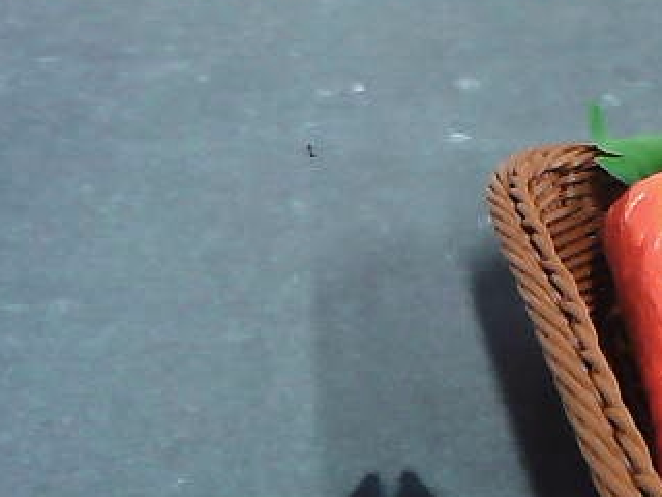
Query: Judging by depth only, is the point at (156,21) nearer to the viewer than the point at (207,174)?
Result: No.
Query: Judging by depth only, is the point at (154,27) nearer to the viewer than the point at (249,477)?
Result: No.
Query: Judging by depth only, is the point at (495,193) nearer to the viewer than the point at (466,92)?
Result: Yes.
